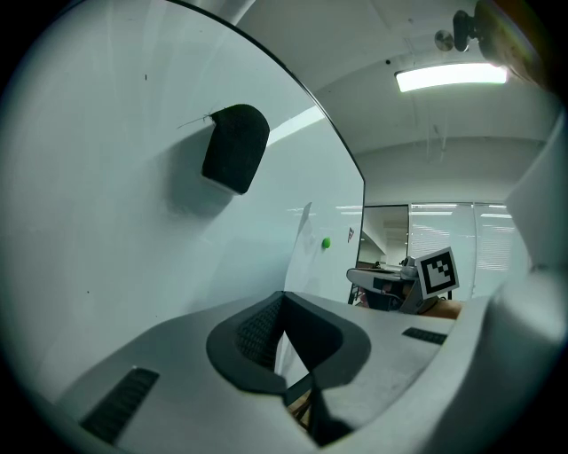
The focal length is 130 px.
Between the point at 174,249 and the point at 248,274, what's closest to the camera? The point at 174,249.
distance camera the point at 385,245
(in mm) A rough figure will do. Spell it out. Two thousand three hundred eighty-nine millimetres.
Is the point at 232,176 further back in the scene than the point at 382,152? No.
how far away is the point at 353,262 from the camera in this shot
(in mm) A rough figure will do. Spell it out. Five hundred thirty-seven millimetres.
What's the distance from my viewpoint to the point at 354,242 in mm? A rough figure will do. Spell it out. Five hundred twenty-three millimetres.
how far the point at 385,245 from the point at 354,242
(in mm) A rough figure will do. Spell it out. Two thousand six hundred ten millimetres.
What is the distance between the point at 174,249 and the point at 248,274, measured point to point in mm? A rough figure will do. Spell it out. One hundred one millimetres.
